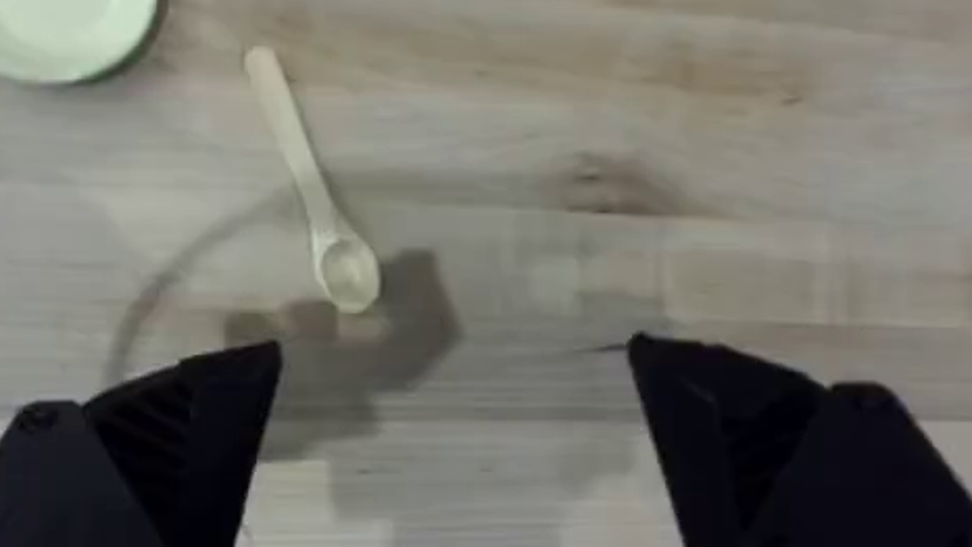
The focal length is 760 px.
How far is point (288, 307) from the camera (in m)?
0.306
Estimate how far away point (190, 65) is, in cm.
29.7
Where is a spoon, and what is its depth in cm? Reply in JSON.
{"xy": [345, 262], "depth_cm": 30.7}
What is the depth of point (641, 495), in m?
0.341
